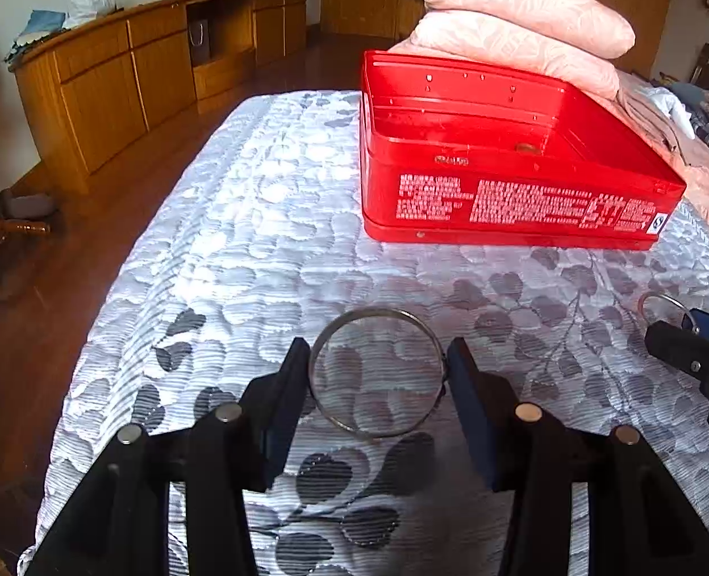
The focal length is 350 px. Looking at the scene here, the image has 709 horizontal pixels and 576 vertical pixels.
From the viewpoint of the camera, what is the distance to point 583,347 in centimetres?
16.1

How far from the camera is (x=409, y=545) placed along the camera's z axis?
10.4 cm

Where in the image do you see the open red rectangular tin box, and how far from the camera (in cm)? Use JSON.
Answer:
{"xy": [492, 162], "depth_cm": 16.5}

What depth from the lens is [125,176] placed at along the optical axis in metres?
1.207

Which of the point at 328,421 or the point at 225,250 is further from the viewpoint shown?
the point at 225,250

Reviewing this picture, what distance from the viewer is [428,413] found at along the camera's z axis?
5.44 inches

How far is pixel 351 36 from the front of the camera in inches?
123.26

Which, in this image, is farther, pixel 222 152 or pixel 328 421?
pixel 222 152

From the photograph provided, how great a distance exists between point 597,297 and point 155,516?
23.9 cm

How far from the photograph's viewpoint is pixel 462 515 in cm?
11.1

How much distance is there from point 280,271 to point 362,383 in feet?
0.261

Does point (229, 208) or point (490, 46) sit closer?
point (229, 208)

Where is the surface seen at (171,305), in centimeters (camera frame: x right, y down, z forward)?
(-10.1, 1.1, 17.5)

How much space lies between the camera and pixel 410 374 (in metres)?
0.155

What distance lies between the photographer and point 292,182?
252 millimetres

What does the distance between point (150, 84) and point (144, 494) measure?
68.29 inches

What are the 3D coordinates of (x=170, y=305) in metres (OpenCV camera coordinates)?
(-0.103, 0.011, 0.175)

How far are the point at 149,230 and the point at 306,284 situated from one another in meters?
0.129

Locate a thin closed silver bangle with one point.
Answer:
(377,372)

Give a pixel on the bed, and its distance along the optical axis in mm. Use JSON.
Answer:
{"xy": [263, 242], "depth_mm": 208}
